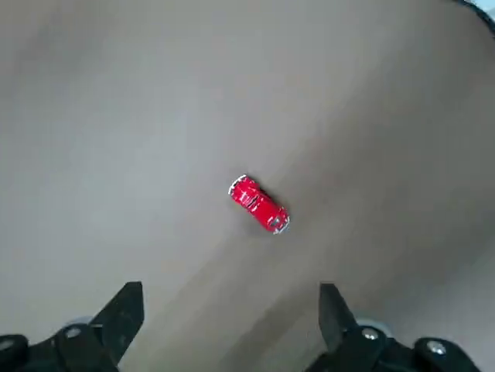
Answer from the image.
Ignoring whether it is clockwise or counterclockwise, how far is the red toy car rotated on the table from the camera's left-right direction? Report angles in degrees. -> 43 deg.
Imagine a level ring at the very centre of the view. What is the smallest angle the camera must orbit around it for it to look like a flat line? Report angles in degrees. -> 81 deg.
